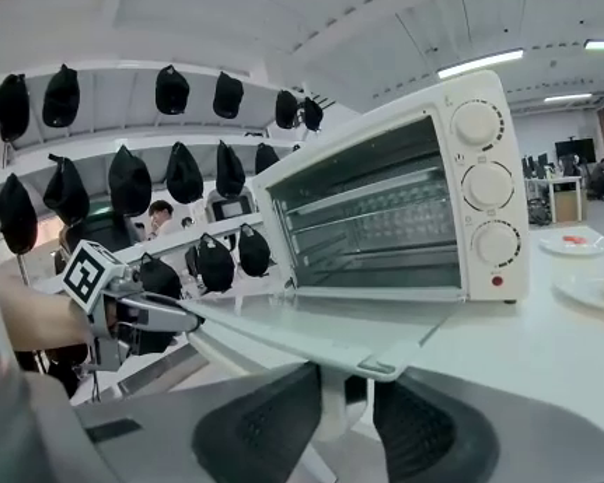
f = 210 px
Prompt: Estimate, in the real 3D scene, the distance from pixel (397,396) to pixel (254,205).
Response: 145.6 cm

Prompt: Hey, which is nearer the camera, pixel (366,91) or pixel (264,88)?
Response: pixel (264,88)

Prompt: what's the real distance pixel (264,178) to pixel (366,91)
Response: 394.7 cm

